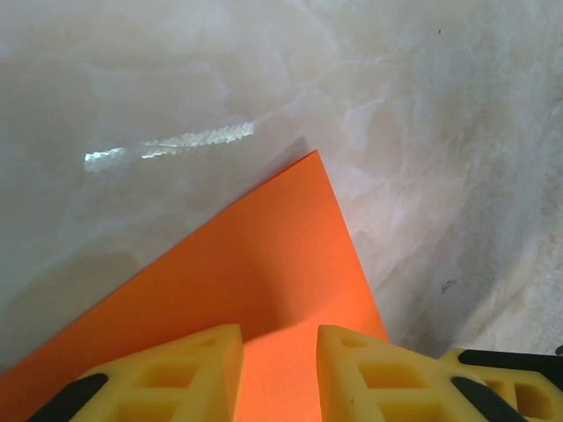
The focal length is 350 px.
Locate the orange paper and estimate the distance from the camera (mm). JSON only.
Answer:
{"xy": [264, 264], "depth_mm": 93}

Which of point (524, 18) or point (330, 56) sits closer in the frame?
point (330, 56)

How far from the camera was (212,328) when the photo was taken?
0.086 meters

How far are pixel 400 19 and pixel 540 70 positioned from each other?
0.139 meters

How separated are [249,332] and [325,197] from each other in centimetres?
4.5

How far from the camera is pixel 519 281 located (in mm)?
237

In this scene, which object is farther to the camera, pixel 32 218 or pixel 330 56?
pixel 330 56

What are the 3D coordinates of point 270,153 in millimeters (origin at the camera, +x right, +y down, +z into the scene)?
(-1, -16, 90)

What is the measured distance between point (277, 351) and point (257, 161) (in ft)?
0.184

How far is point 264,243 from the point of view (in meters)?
0.092

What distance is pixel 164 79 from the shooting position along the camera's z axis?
0.230ft

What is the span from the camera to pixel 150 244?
74mm

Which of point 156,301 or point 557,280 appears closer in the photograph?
point 156,301

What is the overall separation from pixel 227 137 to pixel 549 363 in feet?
0.405

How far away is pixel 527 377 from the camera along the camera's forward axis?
110 mm

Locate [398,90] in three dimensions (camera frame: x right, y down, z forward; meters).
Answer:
(0.042, -0.042, 0.118)

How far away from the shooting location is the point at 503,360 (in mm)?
116

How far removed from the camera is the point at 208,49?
7.5cm
